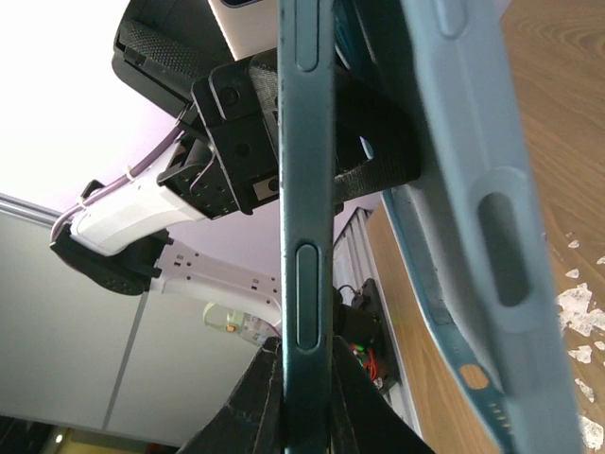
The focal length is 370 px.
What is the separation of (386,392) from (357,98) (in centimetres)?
49.2

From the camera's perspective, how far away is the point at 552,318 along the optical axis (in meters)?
0.059

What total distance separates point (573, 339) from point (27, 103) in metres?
0.869

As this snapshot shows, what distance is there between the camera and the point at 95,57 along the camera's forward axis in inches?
24.68

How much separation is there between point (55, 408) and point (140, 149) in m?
1.067

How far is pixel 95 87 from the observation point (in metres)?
0.654

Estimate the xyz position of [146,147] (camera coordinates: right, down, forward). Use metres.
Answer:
(-0.307, -0.159, 0.719)

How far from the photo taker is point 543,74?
0.435 metres

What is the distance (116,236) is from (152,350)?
2.799 feet

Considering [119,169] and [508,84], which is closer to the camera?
[508,84]

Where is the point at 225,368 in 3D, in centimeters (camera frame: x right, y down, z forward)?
(-24.9, 44.4, 117.1)

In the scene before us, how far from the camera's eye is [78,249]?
1.341 ft

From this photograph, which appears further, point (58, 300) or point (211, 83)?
point (58, 300)

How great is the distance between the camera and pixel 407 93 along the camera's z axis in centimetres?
9.4

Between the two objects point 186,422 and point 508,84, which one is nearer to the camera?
point 508,84

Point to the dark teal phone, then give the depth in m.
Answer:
(304,189), 0.061 m

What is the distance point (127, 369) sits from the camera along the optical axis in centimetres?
116.5

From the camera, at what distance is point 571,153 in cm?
36.1
